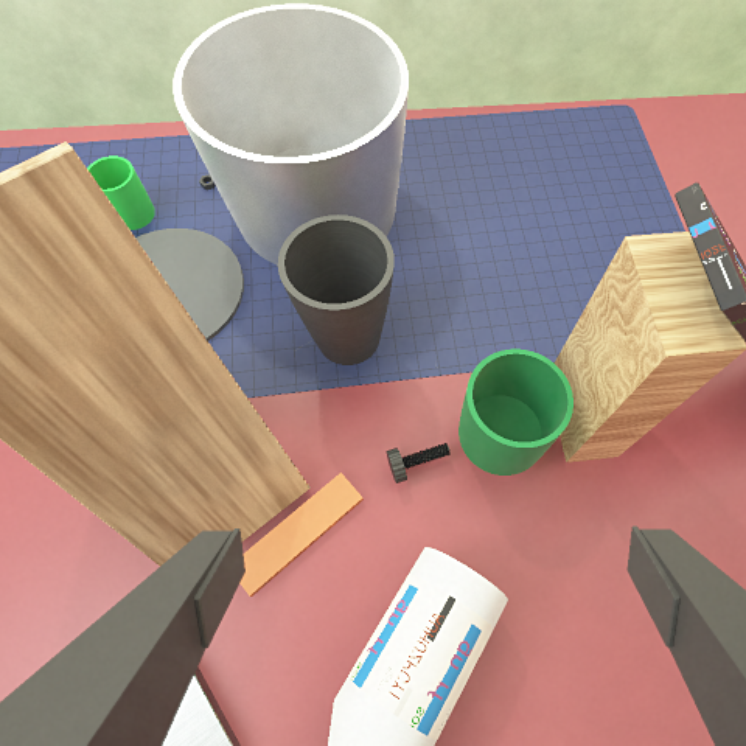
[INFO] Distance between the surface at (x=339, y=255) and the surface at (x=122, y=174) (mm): 180 millimeters
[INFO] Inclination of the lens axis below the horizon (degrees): 65 deg
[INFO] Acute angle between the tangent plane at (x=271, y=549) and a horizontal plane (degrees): 0 deg
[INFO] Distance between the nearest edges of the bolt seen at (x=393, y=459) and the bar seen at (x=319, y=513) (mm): 20 millimeters
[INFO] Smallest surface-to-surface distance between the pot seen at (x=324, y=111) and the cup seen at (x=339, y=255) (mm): 18 millimeters
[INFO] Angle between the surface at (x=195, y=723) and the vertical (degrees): 90 deg
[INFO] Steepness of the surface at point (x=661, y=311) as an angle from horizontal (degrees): 1 deg
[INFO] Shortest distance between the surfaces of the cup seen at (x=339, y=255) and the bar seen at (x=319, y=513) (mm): 69 millimeters
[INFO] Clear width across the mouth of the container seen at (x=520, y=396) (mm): 49 millimeters
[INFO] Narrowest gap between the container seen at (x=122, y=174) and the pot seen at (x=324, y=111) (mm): 53 millimeters
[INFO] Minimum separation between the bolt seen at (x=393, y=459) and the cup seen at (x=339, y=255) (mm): 61 millimeters
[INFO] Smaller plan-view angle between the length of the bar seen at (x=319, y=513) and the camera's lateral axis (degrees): 40 deg
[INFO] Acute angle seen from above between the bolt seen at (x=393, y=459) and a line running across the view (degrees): 17 deg
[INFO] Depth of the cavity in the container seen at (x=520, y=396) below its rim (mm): 54 millimeters
